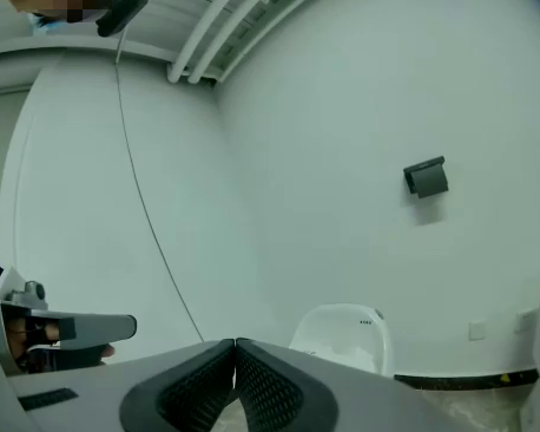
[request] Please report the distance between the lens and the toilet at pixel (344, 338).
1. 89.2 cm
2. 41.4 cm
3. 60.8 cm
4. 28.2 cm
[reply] 3
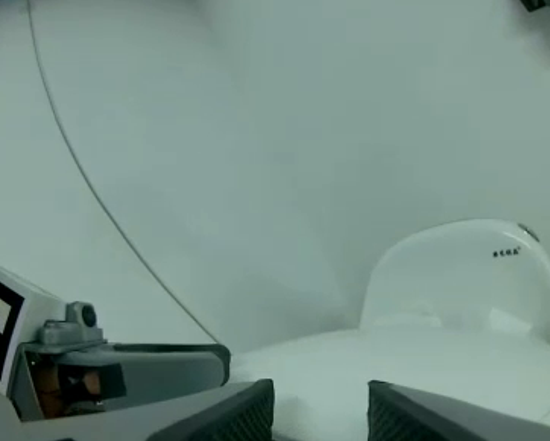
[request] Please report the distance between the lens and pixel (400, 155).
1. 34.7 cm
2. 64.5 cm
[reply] 2
